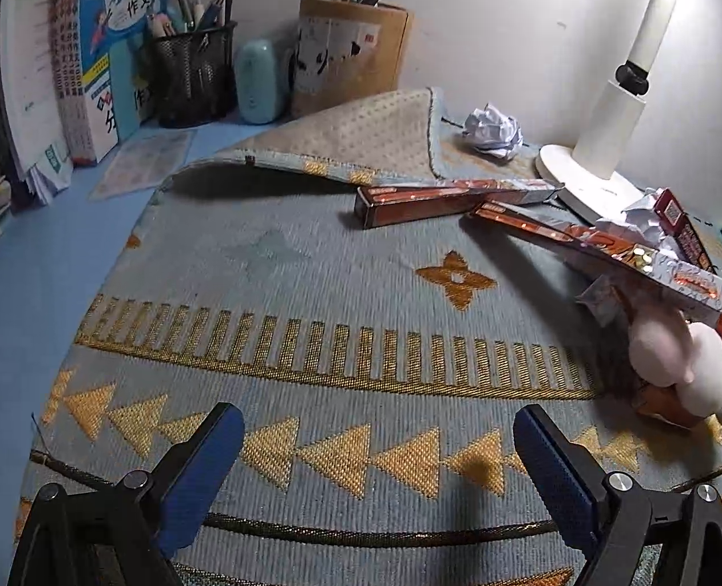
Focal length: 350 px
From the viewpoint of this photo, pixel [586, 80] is 27 centimetres away.
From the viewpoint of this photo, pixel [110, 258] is 16 centimetres away.
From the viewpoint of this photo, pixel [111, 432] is 10 centimetres away.
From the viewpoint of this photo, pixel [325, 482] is 11 centimetres away.
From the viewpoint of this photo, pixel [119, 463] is 10 centimetres away.
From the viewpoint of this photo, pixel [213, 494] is 8 centimetres away.
